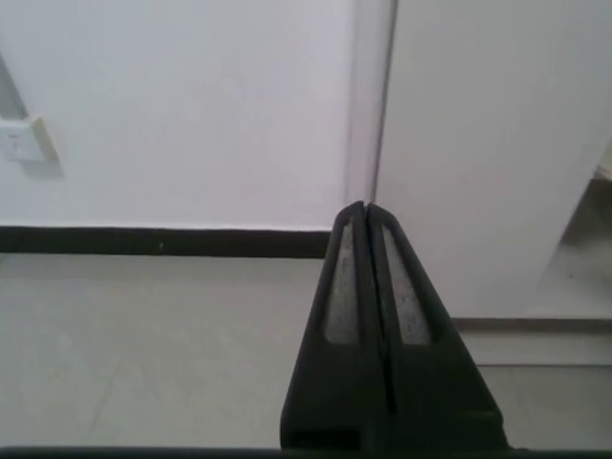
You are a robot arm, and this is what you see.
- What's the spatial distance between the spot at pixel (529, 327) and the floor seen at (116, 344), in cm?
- Around 72.1 cm.
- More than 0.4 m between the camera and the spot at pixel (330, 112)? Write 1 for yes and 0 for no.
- 1
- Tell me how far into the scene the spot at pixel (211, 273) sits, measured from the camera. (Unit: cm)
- 82.1 cm from the camera.
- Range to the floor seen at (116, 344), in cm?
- Approximately 71.0 cm.
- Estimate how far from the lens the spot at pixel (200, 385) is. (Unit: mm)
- It's roughly 656 mm from the lens.
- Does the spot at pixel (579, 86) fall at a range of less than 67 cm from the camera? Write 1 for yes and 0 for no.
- 1
